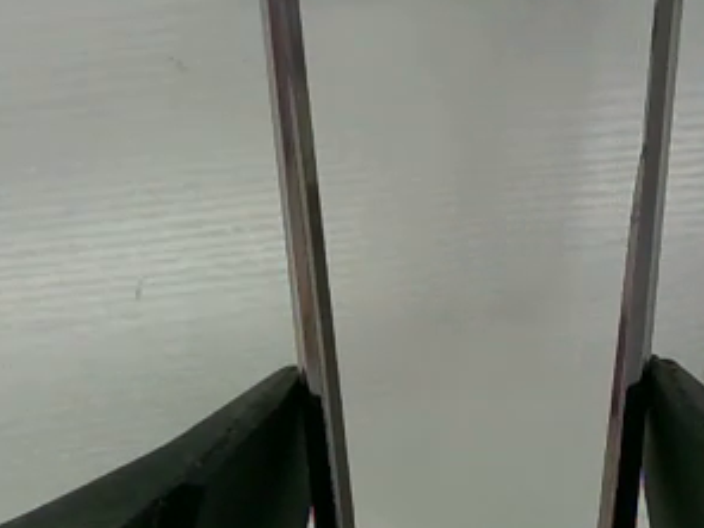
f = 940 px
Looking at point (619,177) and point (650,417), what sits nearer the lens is point (650,417).
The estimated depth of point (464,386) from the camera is 26.6 cm.
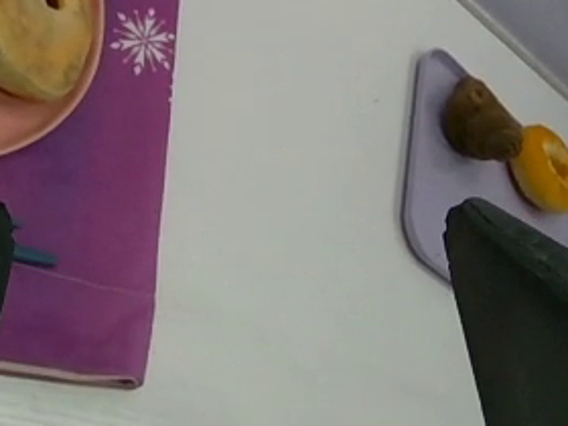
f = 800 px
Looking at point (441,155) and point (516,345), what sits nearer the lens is point (516,345).
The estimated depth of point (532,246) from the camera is 11.6 cm.
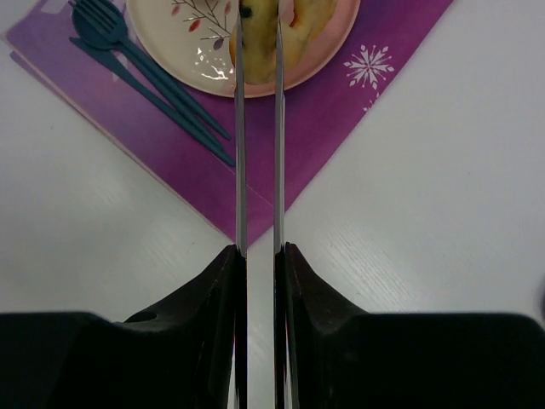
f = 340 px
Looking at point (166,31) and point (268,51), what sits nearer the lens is point (268,51).
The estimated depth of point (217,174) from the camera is 29.7 cm.
